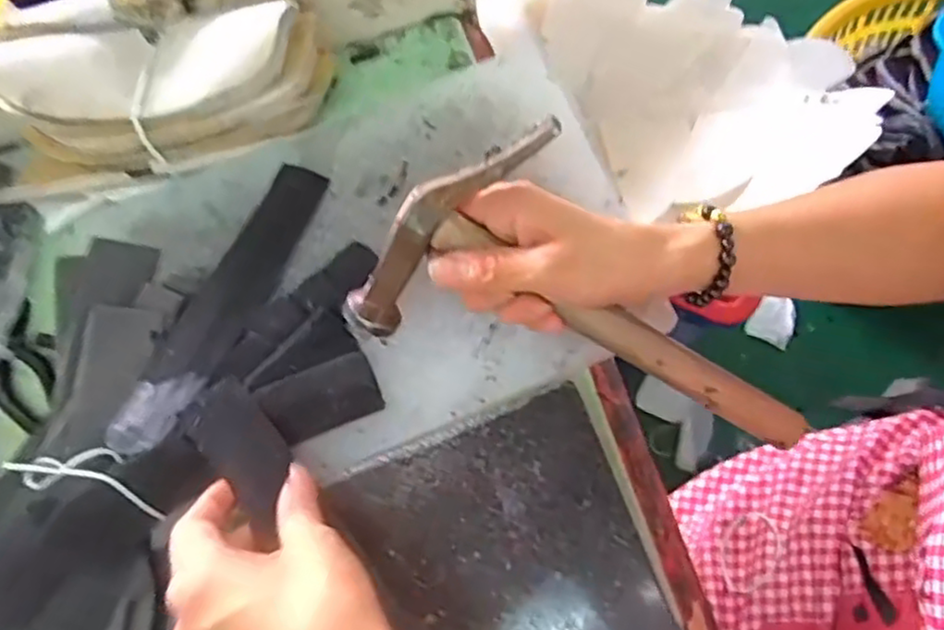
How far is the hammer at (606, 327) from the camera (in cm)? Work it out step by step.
Edges: (345, 304), (810, 430)
Actual size parallel to the image plane: about 24.9 cm
Size in the image = sqrt((810 - 345)^2 + (430 - 304)^2) = 482 px
Focal length: about 690 px
Depth = focal length * actual size / size in the image = 690 * 24.9 / 482 = 35.6 cm
